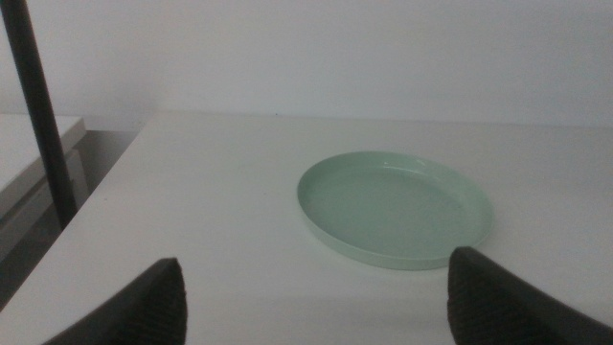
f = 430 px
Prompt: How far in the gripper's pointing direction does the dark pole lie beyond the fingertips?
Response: About 267 millimetres.

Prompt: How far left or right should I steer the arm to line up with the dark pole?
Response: 229 millimetres left.

